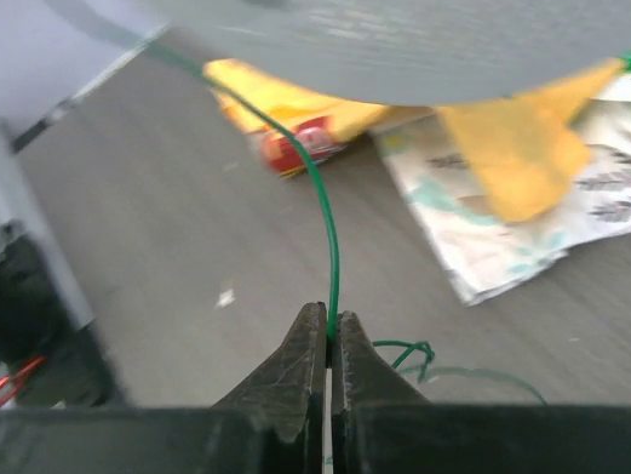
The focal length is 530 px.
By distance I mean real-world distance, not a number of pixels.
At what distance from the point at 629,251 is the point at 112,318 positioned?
1.249 feet

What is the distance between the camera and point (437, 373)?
1.044ft

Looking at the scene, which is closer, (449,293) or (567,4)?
(567,4)

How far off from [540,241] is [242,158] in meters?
0.255

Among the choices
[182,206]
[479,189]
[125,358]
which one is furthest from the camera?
[182,206]

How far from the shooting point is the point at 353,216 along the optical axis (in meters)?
0.391

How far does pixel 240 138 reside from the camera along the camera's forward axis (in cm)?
46.8

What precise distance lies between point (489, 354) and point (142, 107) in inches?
16.18

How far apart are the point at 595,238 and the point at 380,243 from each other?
139 millimetres

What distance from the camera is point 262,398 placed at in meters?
0.083

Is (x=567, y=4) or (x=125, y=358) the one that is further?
(x=125, y=358)

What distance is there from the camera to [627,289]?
11.82 inches

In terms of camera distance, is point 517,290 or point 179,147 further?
point 179,147

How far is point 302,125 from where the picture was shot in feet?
1.199

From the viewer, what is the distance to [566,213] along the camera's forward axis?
321 millimetres

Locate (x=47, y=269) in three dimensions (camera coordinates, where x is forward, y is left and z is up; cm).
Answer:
(47.5, 23.8, -2.9)

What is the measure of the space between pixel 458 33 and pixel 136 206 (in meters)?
0.416

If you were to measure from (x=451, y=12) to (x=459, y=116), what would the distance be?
19.6cm

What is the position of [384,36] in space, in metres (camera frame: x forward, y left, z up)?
(0.101, -0.013, 0.038)

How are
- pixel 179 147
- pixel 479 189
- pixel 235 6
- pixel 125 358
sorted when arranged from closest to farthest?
pixel 235 6, pixel 479 189, pixel 125 358, pixel 179 147

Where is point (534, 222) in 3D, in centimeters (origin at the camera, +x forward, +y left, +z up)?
(32.5, -13.9, 0.9)

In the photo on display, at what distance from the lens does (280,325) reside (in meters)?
0.372

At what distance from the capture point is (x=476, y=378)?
1.012 feet
